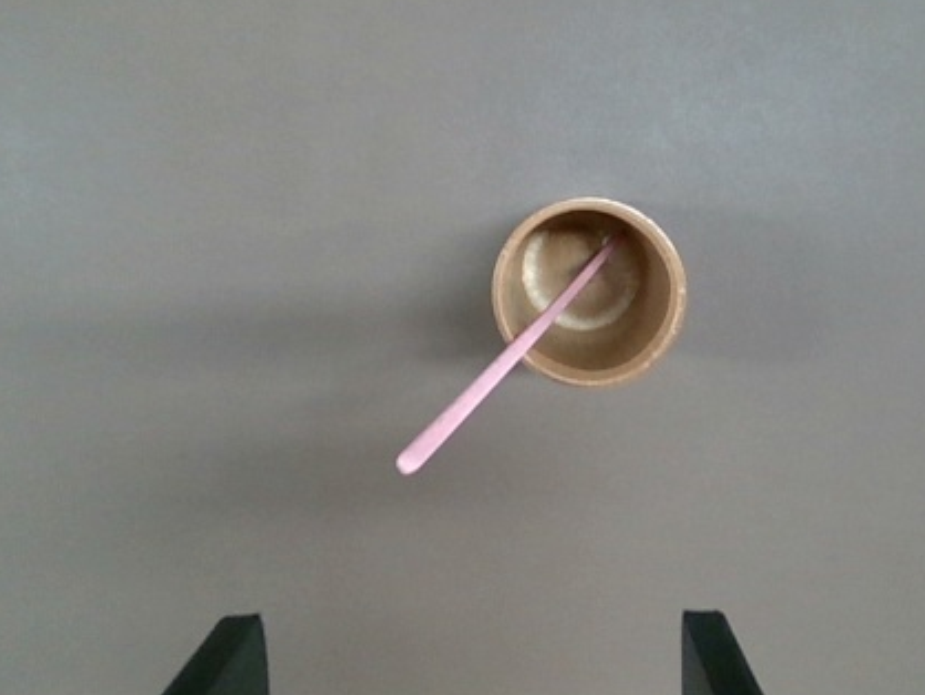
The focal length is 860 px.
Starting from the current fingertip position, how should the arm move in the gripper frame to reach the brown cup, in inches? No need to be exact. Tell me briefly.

2 inches right, 1 inch up and 12 inches forward, relative to the hand.

